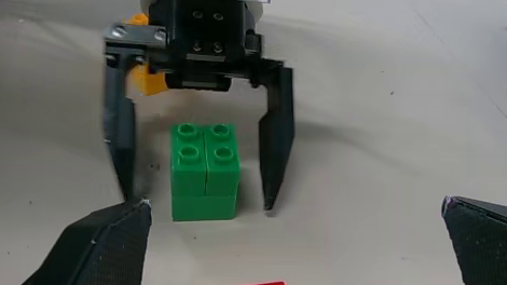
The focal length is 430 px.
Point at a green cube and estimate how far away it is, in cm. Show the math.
Pixel: (218, 137)
Endpoints: (220, 124), (222, 195)
Apparent span = sqrt((222 - 220)**2 + (195 - 124)**2) = 71 px
True span ~ 3.5 cm
Depth = focal length * true span / apparent span = 430 * 3.5 / 71 = 21.2 cm
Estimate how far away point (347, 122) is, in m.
0.293
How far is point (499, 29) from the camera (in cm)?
45.4
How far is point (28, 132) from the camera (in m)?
0.239
